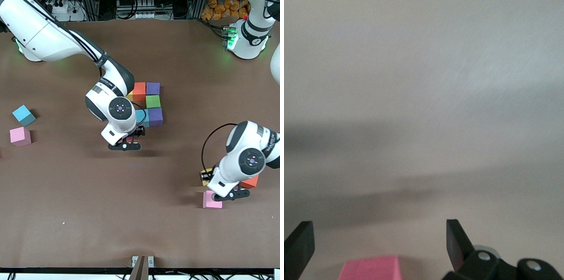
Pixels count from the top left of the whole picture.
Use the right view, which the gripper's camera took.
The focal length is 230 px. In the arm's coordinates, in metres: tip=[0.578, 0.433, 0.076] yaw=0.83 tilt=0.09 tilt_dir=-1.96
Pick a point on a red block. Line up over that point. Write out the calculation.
Red block: pixel (369, 268)
Spot straight below the gripper: (390, 186)
Gap right in the image ≈ -0.024 m
Gap up in the image ≈ -0.091 m
Image right, in the arm's axes = (cos(yaw), sin(yaw)) = (cos(0.83), sin(0.83)) = (0.675, 0.738)
Image up, in the arm's axes = (-sin(yaw), cos(yaw)) = (-0.738, 0.675)
Move = gap right * image right + gap up * image up = -0.024 * (0.675, 0.738) + (-0.091) * (-0.738, 0.675) = (0.051, -0.079) m
Target = tip + move = (0.578, 0.433) + (0.051, -0.079) = (0.629, 0.354) m
Distance to move = sqrt(0.051^2 + (-0.079)^2) = 0.094 m
Lined up to begin with (within 0.02 m)? 0.094 >= 0.02, so no
